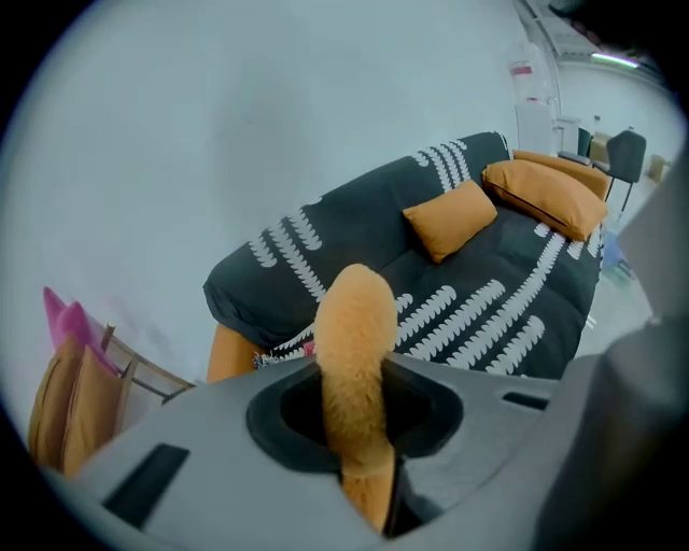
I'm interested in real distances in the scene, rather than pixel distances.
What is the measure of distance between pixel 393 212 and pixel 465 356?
41.1 cm

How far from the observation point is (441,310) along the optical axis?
13.47 inches

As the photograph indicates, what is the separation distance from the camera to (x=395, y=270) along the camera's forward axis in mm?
487

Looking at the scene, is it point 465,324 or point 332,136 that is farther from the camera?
point 332,136

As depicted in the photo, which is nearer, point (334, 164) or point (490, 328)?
point (490, 328)

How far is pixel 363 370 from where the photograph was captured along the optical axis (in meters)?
0.078

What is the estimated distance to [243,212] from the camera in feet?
1.245

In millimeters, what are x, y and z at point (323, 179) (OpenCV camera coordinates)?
(-69, -268, 423)

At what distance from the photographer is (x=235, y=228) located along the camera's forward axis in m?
0.388

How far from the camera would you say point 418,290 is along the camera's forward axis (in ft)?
1.338

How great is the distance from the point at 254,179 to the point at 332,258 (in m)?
0.299

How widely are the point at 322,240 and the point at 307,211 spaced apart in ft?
0.286

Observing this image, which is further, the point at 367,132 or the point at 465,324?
the point at 367,132

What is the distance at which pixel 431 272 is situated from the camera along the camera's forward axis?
1.413 ft

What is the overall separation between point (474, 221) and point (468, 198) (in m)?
0.081

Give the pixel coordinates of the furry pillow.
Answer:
[355, 323]

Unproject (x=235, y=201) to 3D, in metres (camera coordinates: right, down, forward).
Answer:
(-0.296, -0.188, 0.358)

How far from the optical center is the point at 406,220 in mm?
470
